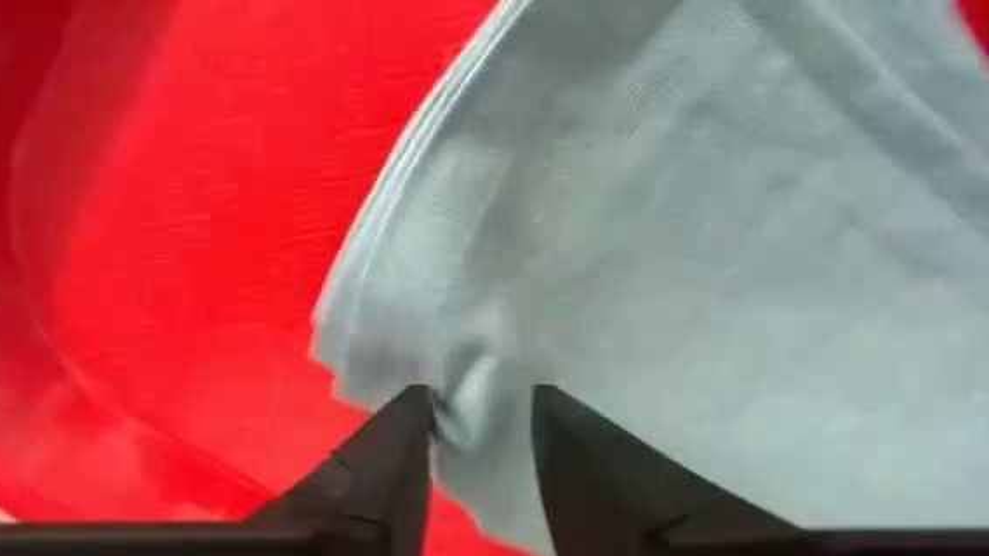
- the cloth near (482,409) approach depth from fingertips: 5 millimetres.
